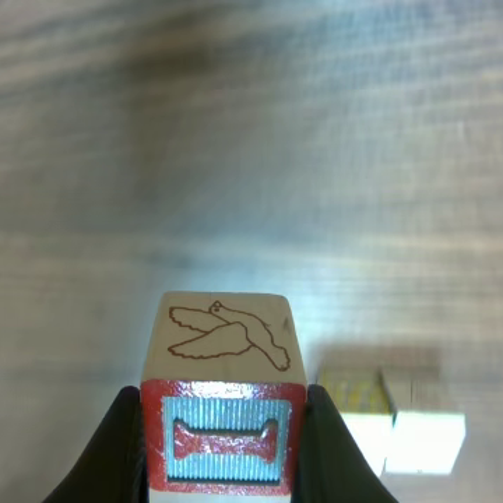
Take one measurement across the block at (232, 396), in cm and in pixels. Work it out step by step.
Real size ≈ 2.8 cm
Endpoints: (141, 396), (305, 396)
Size in the image = 305 - 141 = 164 px
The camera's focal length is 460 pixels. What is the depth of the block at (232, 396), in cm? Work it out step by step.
Distance from the camera = focal length · real size / size in the image = 460 · 2.8 / 164 = 7.9 cm
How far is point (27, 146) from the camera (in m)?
0.18
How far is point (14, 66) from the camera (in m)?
0.17
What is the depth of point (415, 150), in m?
0.17
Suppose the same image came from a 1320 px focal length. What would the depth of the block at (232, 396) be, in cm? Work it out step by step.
Distance from the camera = focal length · real size / size in the image = 1320 · 2.8 / 164 = 22.5 cm
